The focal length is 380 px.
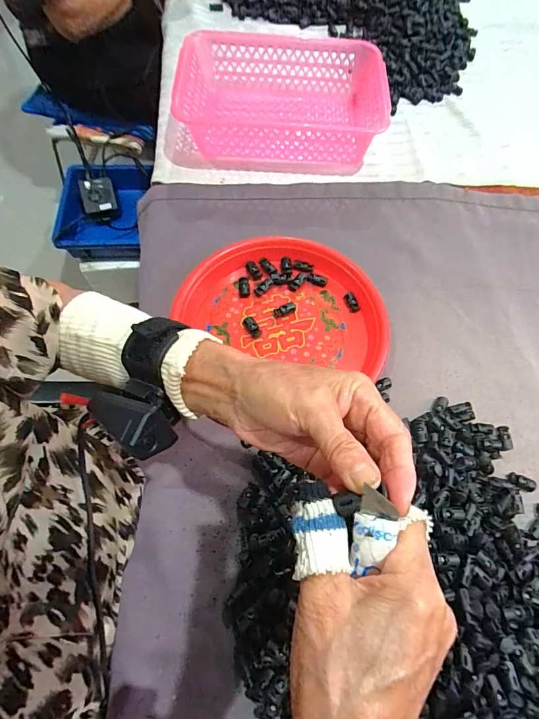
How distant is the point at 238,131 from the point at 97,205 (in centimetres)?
51.9

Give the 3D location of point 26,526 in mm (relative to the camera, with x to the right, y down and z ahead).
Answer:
(-187, 130, 303)

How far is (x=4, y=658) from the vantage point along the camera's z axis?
0.267 meters

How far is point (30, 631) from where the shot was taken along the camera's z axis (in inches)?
11.34

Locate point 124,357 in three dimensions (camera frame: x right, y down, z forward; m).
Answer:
(-0.100, -0.001, 0.274)

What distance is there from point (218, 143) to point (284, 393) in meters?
0.511

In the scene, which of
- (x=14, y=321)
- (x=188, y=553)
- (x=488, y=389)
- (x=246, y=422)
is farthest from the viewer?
(x=488, y=389)

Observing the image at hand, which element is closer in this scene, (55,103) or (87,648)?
(87,648)

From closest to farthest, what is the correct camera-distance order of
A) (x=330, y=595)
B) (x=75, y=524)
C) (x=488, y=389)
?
(x=330, y=595) < (x=75, y=524) < (x=488, y=389)

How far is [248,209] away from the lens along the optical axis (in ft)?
1.887

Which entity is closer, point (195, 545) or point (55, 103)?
point (195, 545)

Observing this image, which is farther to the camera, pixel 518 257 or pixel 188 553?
pixel 518 257

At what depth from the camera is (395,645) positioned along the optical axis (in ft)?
0.477

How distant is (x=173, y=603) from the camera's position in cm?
36.1

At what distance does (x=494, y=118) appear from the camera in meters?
0.666

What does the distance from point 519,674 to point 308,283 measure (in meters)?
0.449

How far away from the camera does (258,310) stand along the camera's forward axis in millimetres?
495

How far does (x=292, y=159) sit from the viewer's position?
1.994ft

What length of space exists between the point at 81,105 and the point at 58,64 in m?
0.082

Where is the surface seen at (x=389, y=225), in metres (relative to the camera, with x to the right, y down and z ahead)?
(0.181, -0.199, 0.560)

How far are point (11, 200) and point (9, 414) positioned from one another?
4.575 feet

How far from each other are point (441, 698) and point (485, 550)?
0.397ft

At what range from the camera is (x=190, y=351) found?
260mm
